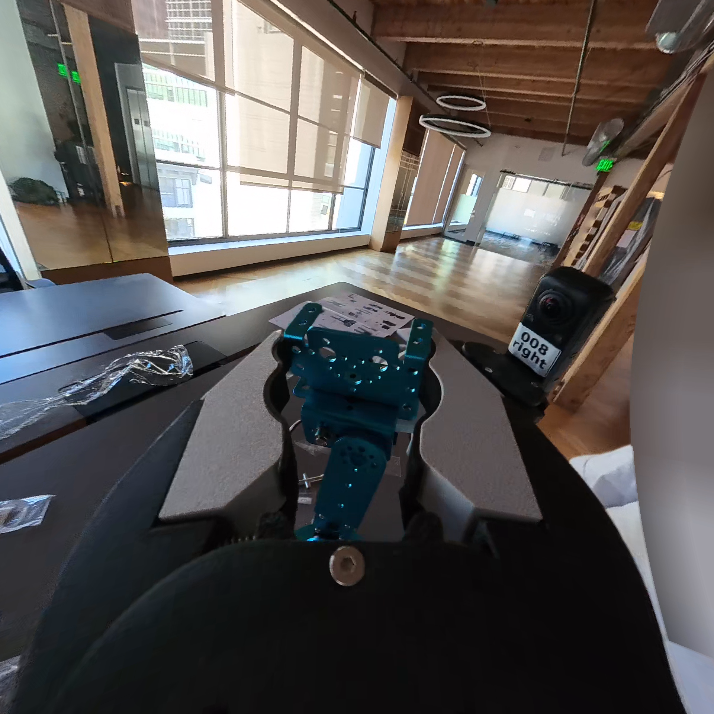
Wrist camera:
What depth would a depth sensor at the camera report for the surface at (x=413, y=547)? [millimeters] 53
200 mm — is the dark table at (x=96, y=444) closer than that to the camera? no
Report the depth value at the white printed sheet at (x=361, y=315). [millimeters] 981
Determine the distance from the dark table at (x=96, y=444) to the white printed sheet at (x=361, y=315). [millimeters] 724
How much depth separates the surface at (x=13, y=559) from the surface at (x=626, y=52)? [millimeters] 3723
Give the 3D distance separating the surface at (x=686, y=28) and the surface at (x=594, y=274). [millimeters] 2383
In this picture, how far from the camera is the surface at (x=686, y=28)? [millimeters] 2220
